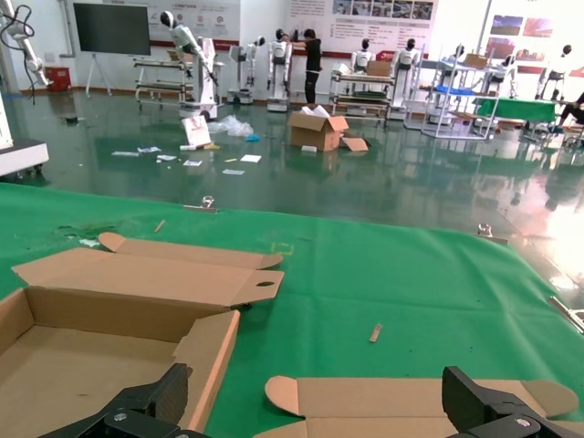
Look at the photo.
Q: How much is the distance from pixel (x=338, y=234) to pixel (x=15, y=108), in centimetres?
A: About 583.2 centimetres
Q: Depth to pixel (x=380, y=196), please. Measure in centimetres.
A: About 303.0 centimetres
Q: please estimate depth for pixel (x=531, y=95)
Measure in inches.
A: About 199.3 inches
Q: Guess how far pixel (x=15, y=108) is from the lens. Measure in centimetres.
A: About 478.3 centimetres
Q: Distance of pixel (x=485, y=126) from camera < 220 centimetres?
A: No
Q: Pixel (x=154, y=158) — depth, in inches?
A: About 138.0 inches
